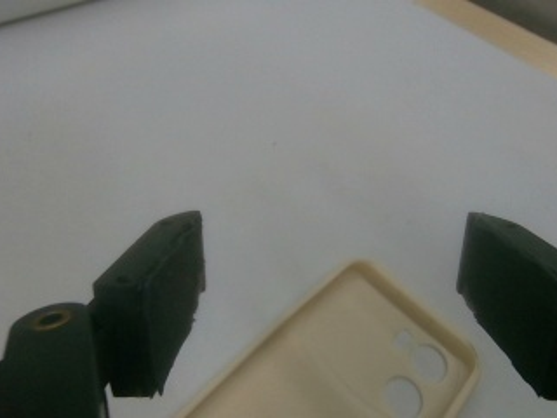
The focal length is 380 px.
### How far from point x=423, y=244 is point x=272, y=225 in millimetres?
88

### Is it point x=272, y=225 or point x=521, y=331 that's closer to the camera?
point x=521, y=331

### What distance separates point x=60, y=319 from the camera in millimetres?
65

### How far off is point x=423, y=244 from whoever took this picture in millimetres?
213

